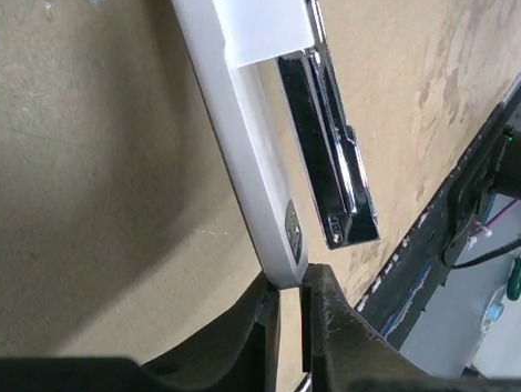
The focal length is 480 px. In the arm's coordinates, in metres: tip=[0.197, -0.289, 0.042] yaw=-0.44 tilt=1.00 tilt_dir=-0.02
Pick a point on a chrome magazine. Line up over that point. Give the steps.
Chrome magazine: pixel (329, 158)
Going straight down, the gripper lands at: (213, 237)
Error right in the image: about 0.002 m
Error up in the image: about 0.041 m
Image right, in the arm's axes = (cos(yaw), sin(yaw)) = (cos(-0.44), sin(-0.44)) = (0.905, -0.426)
Image up, in the arm's axes = (-sin(yaw), cos(yaw)) = (0.426, 0.905)
Move = error right * image right + error up * image up = 0.002 * (0.905, -0.426) + 0.041 * (0.426, 0.905) = (0.019, 0.036) m
Goal = tip + move = (0.197, -0.289) + (0.019, 0.036) = (0.216, -0.253) m
Distance to move = sqrt(0.019^2 + 0.036^2) = 0.041 m
Lined up before moving (within 0.02 m)? 0.041 >= 0.02, so no
